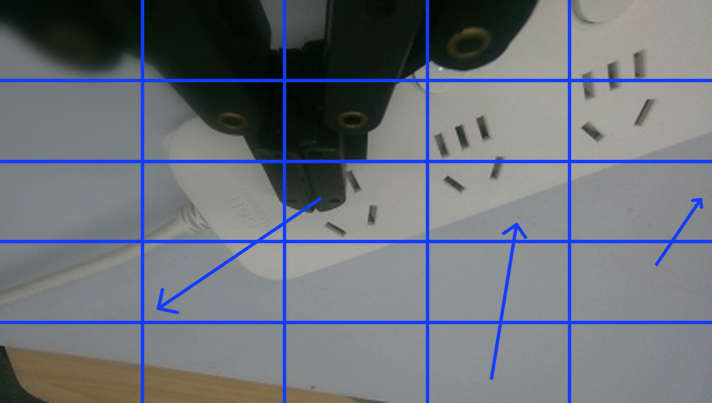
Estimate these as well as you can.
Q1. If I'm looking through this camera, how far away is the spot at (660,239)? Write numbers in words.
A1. one hundred sixty-six millimetres

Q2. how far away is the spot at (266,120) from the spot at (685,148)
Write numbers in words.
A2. one hundred sixty-three millimetres

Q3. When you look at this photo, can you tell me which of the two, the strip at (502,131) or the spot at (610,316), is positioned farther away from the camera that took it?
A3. the spot at (610,316)

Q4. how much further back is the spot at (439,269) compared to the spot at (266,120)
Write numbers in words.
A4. one hundred five millimetres

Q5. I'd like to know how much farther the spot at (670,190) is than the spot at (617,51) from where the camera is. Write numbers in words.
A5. fifty-six millimetres

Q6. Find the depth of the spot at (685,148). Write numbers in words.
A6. one hundred forty-two millimetres

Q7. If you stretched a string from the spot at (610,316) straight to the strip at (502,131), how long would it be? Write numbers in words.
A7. one hundred forty-nine millimetres

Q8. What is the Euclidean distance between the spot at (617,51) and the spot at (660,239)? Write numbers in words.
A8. one hundred fourteen millimetres

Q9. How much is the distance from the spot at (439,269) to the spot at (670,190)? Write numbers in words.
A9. one hundred three millimetres

